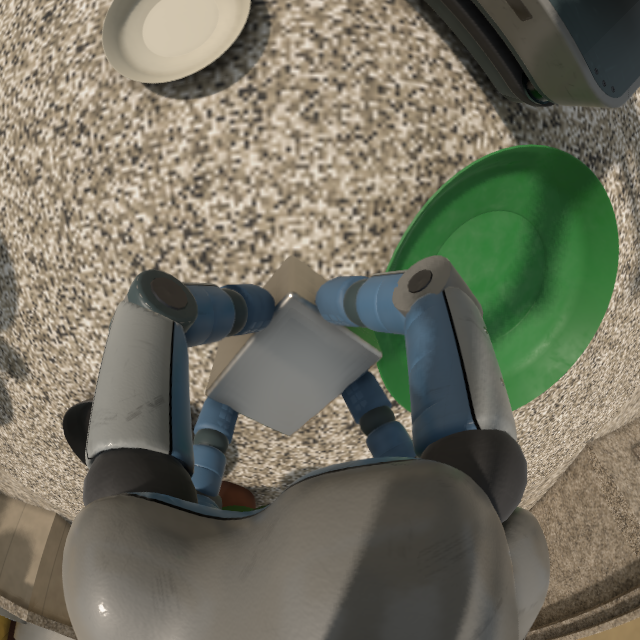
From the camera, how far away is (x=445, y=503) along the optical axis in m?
0.028

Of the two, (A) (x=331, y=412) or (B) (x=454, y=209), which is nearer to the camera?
(B) (x=454, y=209)

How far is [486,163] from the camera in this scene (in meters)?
0.397

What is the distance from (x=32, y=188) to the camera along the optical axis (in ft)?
1.331

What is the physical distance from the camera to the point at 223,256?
539 millimetres

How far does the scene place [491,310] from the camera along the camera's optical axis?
25.62 inches

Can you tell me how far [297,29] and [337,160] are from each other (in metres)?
0.239

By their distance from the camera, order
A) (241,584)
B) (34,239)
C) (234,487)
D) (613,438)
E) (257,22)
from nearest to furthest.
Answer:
(241,584) → (257,22) → (34,239) → (234,487) → (613,438)

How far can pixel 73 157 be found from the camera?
0.399 meters

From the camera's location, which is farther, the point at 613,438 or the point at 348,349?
the point at 613,438

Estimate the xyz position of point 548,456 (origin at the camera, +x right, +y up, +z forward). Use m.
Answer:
(1.081, -0.646, 1.140)

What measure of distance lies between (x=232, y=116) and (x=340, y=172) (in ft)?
0.656

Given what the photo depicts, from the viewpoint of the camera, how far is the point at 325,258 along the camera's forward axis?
22.12 inches

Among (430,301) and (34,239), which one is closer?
(430,301)

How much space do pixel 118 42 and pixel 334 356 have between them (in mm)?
583

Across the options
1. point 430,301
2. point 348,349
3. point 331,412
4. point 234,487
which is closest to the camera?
point 430,301

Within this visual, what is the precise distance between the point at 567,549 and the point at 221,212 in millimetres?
2327

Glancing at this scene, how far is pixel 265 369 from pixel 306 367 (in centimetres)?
2.0

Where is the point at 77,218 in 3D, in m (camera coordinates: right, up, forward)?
(-0.458, 0.191, 0.458)

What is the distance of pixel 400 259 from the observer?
525mm

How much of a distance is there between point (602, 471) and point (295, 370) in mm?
1860

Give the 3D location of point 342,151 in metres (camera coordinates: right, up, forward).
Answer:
(0.037, 0.273, 0.467)

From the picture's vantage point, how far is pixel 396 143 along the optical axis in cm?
46.5
